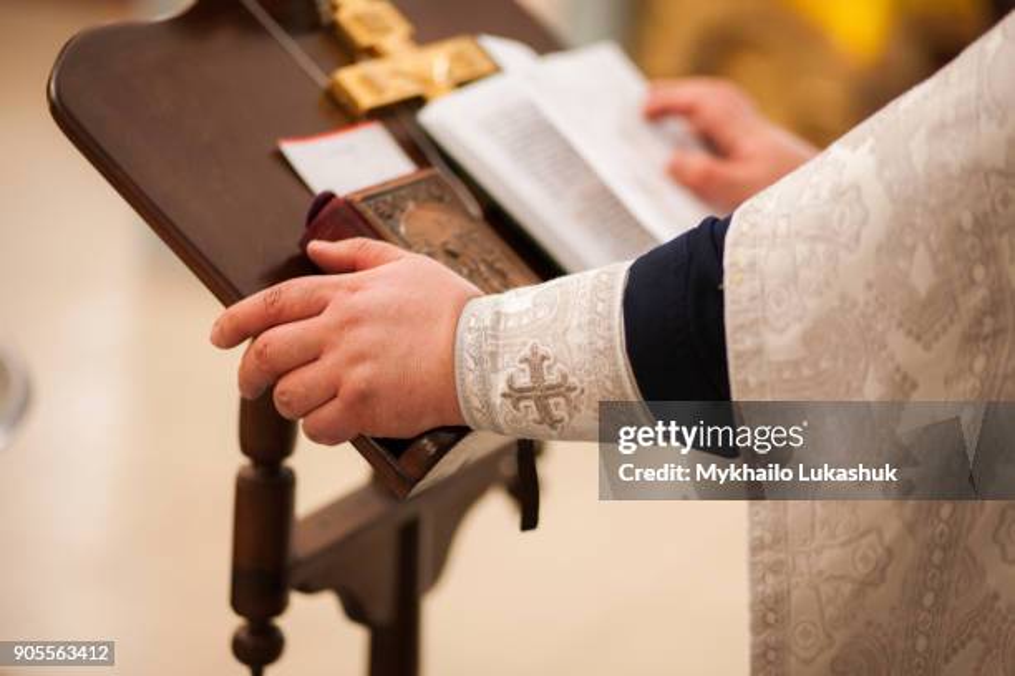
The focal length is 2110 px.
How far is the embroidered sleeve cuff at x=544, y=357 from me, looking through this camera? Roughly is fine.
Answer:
Its depth is about 95 cm.
